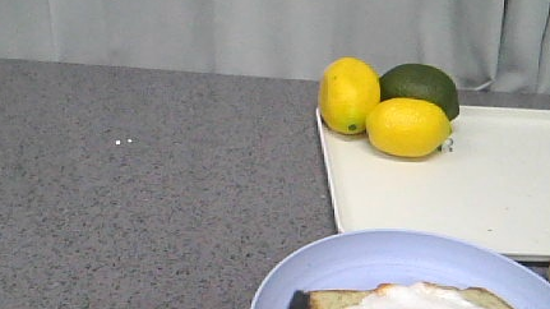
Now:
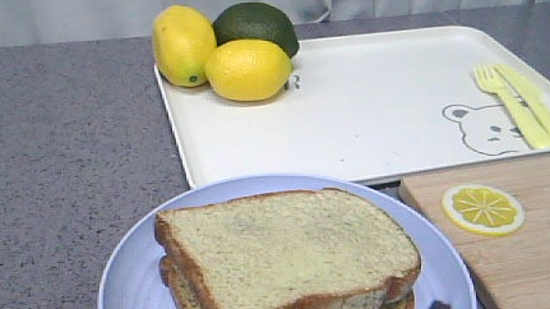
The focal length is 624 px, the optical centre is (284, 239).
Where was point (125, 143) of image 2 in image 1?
[281, 177]
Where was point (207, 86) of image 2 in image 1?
[363, 135]
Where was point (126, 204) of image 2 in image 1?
[276, 235]
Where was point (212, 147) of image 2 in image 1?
[361, 195]
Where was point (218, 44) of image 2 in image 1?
[383, 98]
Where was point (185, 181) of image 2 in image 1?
[333, 223]
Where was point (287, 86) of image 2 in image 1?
[441, 147]
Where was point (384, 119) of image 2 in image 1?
[537, 197]
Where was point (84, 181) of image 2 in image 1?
[240, 206]
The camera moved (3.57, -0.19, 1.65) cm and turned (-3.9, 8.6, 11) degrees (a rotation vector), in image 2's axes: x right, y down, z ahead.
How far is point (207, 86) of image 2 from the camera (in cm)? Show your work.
Match in image 1: (363, 135)
Lens distortion: small
With the camera's turn undone = (363, 135) rotated by (3.9, -8.6, -11) degrees = (244, 87)
Disparity in x = 244 - 207 = 37 px
Pixels from centre = 244 - 284 = -40 px
Depth = (focal length · move right - pixels from centre · move ahead) / disparity = (624 · 3.57 - (-40) · 1.65) / 37 = (2227.68 - (-66)) / 37 = 2293.68 / 37 = 62.0 cm
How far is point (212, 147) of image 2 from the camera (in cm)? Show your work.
Match in image 1: (361, 195)
Lens distortion: small
With the camera's turn undone = (361, 195) rotated by (3.9, -8.6, -11) degrees = (254, 148)
Disparity in x = 254 - 212 = 42 px
Pixels from centre = 254 - 284 = -30 px
Depth = (focal length · move right - pixels from centre · move ahead) / disparity = (624 · 3.57 - (-30) · 1.65) / 42 = (2227.68 - (-49.5)) / 42 = 2277.18 / 42 = 54.2 cm
